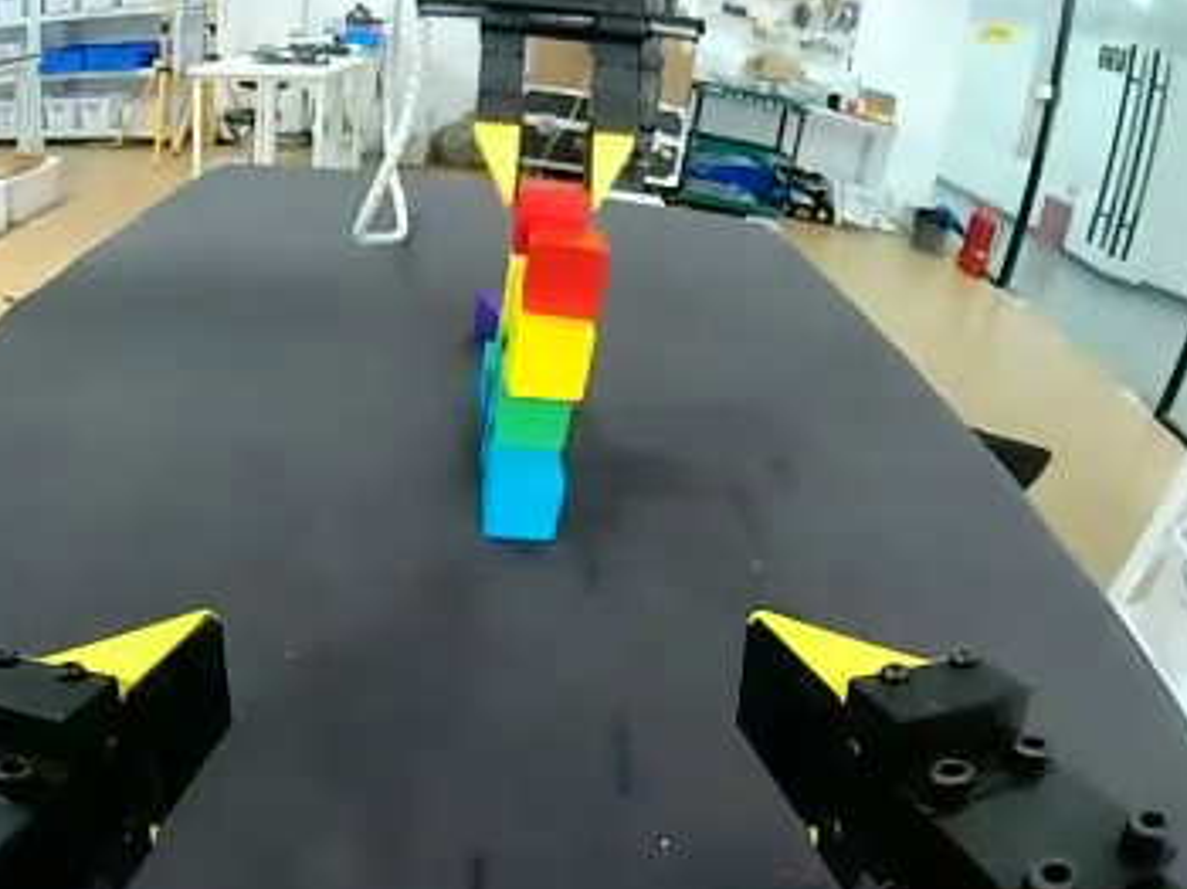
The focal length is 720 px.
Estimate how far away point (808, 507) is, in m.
0.337
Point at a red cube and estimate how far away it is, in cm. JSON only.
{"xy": [568, 259], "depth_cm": 26.8}
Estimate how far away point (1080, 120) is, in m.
3.119
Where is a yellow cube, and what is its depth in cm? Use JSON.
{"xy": [551, 347], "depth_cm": 27.7}
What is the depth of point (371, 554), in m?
0.276
